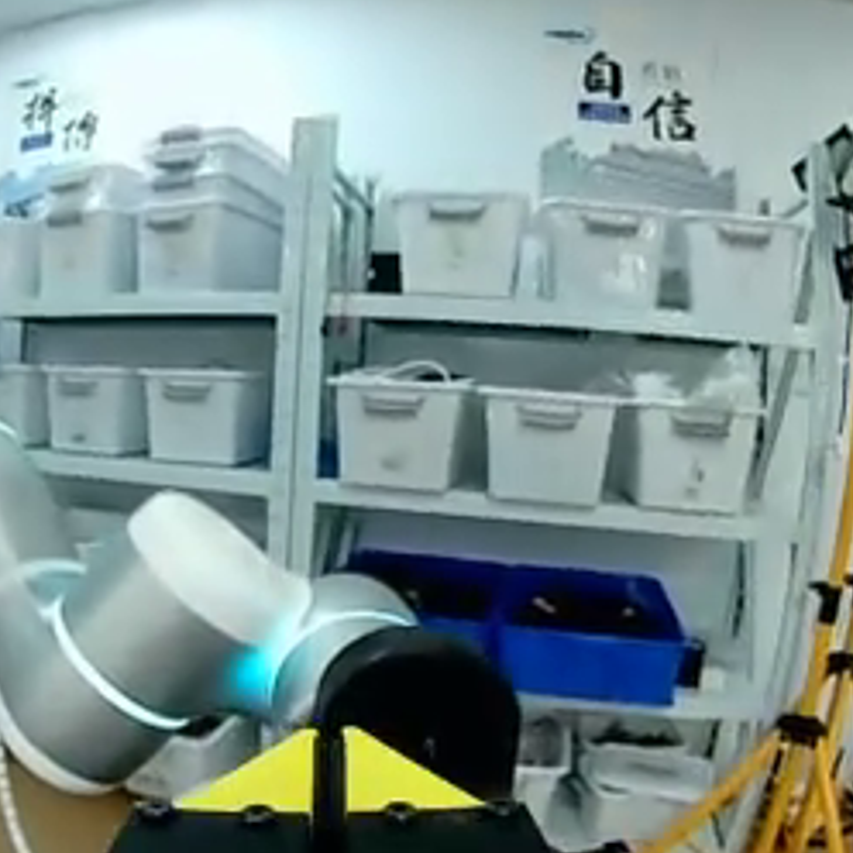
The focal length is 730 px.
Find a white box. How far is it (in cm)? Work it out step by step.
Position in the image: (201, 411)
Edge pixels: (206, 369), (206, 462)
Size in pixels = 462 - 369 = 93 px
True size ≈ 22.5 cm
Depth = focal length * true size / size in pixels = 730 * 22.5 / 93 = 176.6 cm
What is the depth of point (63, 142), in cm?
233.3
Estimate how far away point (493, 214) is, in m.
1.45
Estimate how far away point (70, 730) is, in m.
0.34
